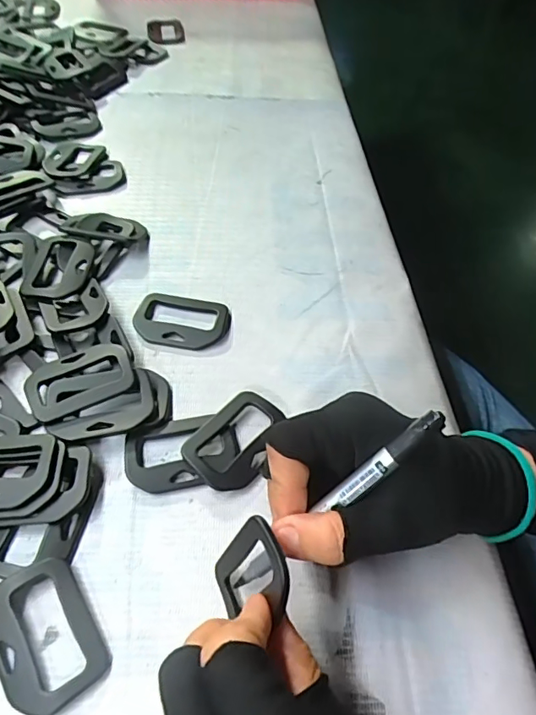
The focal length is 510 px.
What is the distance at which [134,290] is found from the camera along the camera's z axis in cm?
35.9

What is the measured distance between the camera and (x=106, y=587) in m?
0.246

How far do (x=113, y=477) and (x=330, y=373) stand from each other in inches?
5.71

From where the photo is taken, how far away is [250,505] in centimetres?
27.3

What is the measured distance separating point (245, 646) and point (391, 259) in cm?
30.5

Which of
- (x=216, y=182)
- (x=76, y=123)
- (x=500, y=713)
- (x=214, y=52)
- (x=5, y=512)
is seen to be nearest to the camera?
(x=500, y=713)

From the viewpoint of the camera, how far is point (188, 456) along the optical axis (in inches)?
10.96

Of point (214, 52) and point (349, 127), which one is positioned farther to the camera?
point (214, 52)

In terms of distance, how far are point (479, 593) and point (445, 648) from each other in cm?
3.3

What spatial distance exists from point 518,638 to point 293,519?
0.430 ft

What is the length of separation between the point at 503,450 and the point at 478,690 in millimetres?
109

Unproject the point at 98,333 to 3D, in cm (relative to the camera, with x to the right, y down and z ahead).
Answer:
(-10.9, -1.5, 32.7)

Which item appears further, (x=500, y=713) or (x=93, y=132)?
(x=93, y=132)

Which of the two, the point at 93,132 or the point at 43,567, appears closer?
the point at 43,567

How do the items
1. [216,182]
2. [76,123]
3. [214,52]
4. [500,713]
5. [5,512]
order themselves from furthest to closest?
[214,52]
[76,123]
[216,182]
[5,512]
[500,713]

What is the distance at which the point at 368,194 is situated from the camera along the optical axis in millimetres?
444

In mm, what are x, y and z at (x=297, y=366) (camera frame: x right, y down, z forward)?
(19, 6, 330)

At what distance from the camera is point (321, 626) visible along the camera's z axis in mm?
241

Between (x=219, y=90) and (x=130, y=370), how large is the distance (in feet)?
1.212

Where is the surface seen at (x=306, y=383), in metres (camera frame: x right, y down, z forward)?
(0.024, 0.016, 0.322)

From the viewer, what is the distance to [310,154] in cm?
47.6

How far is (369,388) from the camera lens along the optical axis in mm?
323

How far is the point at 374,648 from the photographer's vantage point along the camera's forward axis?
0.776ft
